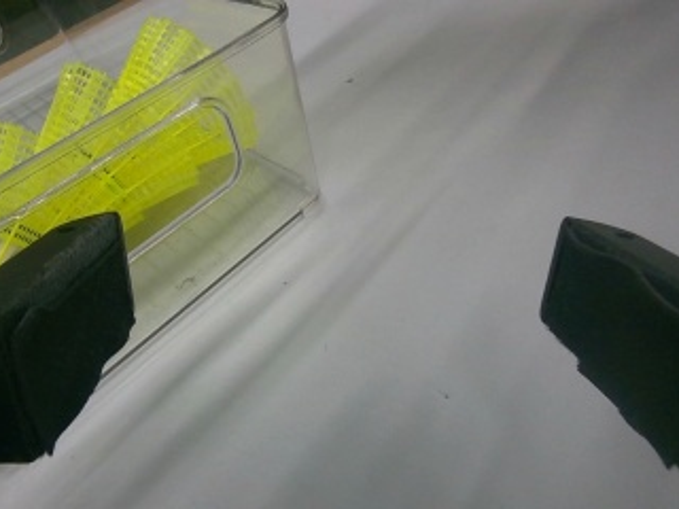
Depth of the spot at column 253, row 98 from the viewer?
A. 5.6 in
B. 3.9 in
A
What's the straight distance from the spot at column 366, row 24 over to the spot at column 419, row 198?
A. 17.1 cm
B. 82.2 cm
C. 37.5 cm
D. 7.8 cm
A
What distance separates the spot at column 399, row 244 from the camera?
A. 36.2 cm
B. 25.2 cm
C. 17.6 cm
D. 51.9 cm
C
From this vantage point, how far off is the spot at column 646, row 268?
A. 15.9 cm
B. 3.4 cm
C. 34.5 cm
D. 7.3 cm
D
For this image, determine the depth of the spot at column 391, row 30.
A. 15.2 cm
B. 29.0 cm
B
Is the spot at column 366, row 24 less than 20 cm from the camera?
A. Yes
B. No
B
